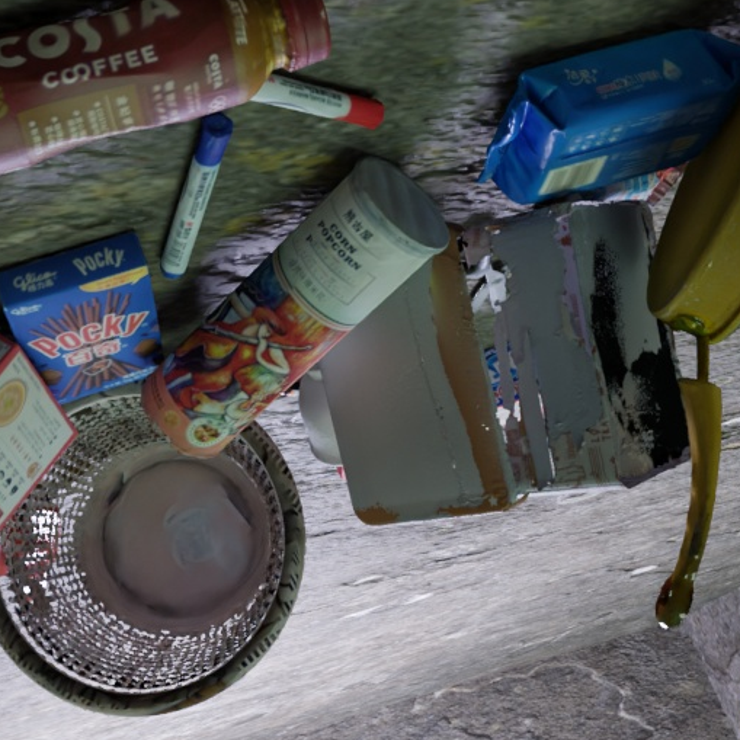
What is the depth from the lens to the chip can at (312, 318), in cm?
81.2
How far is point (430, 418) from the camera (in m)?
1.111
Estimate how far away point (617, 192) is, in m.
0.875
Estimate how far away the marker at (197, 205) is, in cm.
73.8
